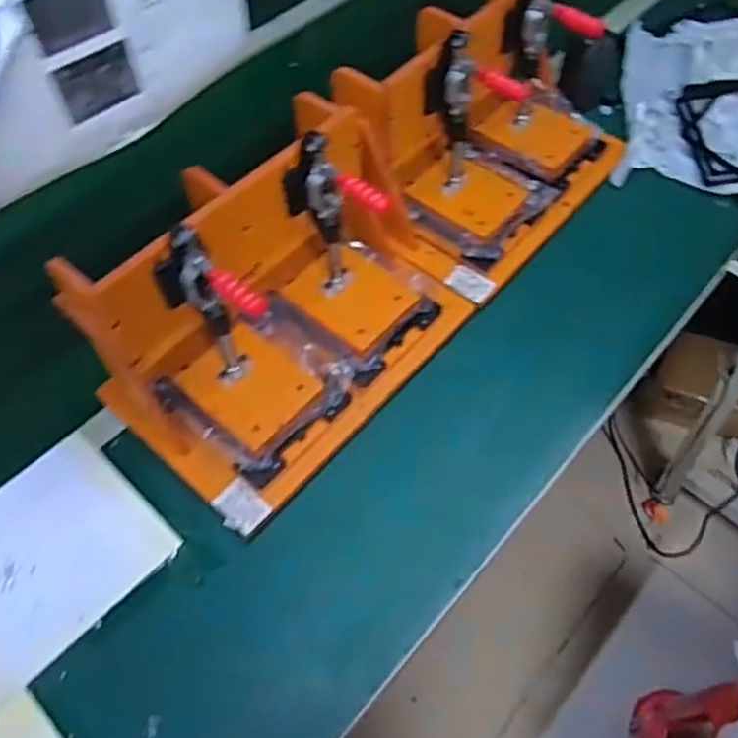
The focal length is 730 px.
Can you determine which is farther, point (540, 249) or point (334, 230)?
point (540, 249)

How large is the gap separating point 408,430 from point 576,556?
0.77 m

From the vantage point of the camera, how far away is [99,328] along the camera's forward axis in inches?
27.17

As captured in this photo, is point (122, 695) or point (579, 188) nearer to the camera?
point (122, 695)

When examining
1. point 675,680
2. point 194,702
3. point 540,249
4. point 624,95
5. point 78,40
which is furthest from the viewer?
point 675,680

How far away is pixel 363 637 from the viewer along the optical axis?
0.73 metres

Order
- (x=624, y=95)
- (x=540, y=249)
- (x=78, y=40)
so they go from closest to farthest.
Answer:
(x=78, y=40) < (x=540, y=249) < (x=624, y=95)

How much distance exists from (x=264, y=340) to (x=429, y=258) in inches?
10.39

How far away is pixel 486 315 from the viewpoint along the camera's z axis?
2.976ft

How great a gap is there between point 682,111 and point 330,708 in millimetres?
920

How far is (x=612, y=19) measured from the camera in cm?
121.5

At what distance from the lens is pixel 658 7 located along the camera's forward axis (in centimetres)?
123.5

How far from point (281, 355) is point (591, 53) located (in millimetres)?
650

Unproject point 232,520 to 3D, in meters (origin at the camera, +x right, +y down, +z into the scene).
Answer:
(-0.141, 0.156, 0.783)

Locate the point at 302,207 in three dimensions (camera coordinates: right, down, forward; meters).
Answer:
(-0.070, -0.174, 0.777)

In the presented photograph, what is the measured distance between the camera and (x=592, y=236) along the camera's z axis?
96.7cm

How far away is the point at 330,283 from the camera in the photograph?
2.853 feet

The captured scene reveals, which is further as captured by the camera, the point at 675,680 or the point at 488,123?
the point at 675,680

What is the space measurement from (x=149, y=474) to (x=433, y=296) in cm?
38.1

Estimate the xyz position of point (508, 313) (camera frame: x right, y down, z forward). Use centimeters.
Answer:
(17.5, -7.0, 90.5)

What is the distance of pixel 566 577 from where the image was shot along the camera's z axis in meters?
1.46

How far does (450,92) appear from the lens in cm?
82.3

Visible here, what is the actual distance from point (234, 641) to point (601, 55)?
917 mm
